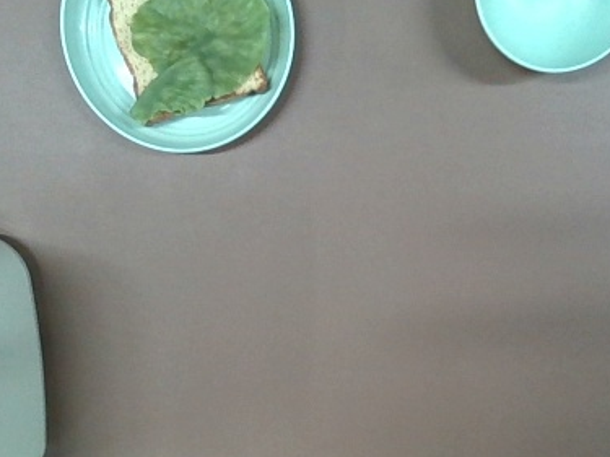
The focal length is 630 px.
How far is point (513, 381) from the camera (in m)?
0.624
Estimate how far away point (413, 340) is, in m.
0.616
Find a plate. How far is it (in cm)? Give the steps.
Location: (98, 72)
Opposite edges: (61, 27), (293, 27)
Size in pixels = 293 - 61 = 232 px
True size ~ 19.8 cm
Distance = focal length * true size / size in pixels = 630 * 19.8 / 232 = 53.8 cm
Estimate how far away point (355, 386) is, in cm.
62.8
